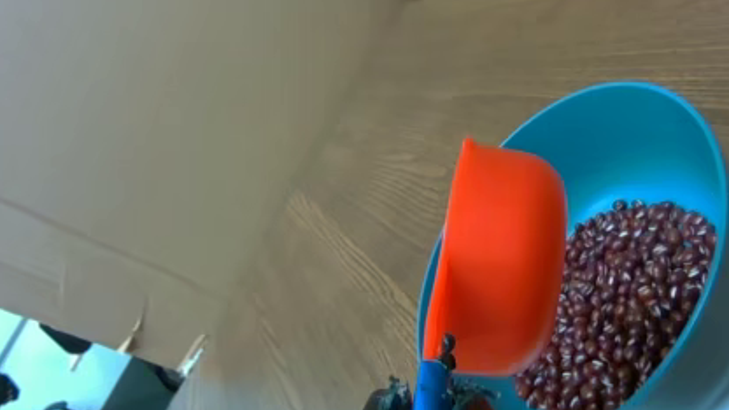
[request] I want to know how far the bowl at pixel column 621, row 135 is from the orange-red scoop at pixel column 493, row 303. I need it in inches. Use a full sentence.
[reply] The straight-line distance between the bowl at pixel column 621, row 135 and the orange-red scoop at pixel column 493, row 303 is 6.7 inches.
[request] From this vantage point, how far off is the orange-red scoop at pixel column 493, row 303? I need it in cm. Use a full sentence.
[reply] In camera coordinates, the orange-red scoop at pixel column 493, row 303 has a depth of 13.7 centimeters.
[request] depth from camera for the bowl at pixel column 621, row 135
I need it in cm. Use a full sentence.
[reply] The estimated depth of the bowl at pixel column 621, row 135 from the camera is 27.8 centimeters.
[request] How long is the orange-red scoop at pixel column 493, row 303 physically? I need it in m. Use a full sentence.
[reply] At full length, the orange-red scoop at pixel column 493, row 303 measures close to 0.059 meters.
